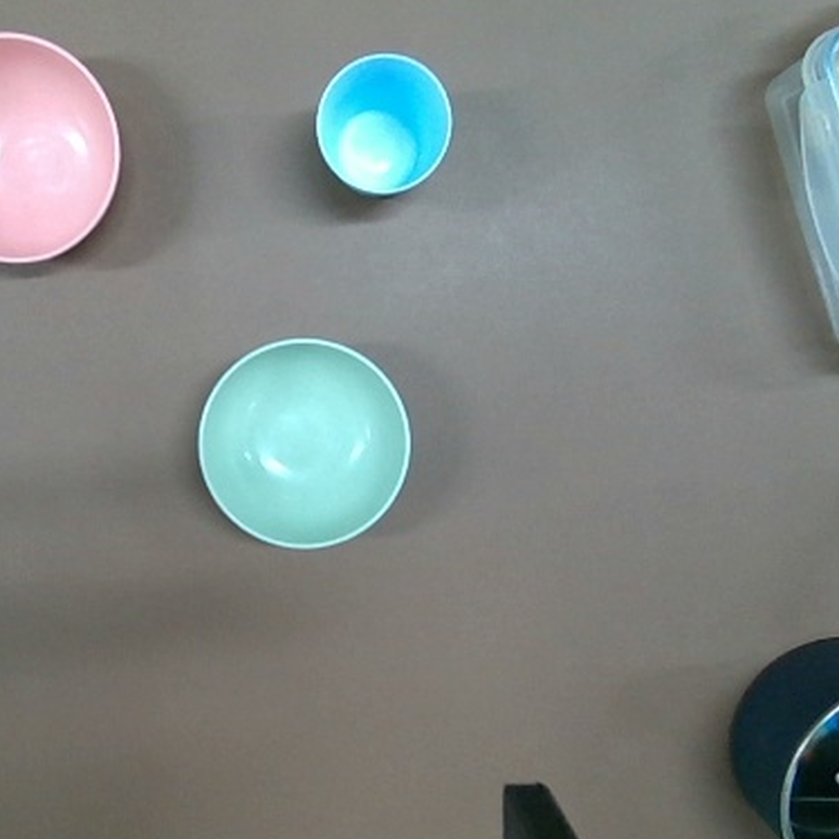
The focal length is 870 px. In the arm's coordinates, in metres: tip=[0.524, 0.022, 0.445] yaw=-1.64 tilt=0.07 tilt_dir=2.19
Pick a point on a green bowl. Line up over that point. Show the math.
Green bowl: at (306, 443)
Spot straight below the gripper: (322, 464)
Error right in the picture ≈ -0.010 m
Error up in the picture ≈ 0.015 m
Picture right, in the arm's axes = (cos(yaw), sin(yaw)) = (cos(-1.64), sin(-1.64)) = (-0.069, -0.998)
Picture up, in the arm's axes = (-sin(yaw), cos(yaw)) = (0.998, -0.069)
Move = error right × picture right + error up × picture up = -0.010 × (-0.069, -0.998) + 0.015 × (0.998, -0.069) = (0.016, 0.009) m
Target = tip + move = (0.524, 0.022) + (0.016, 0.009) = (0.540, 0.031) m
Distance to move = √(0.016² + 0.009²) = 0.018 m
Lined up to begin with (within 0.02 m)? 0.018 < 0.02, so yes
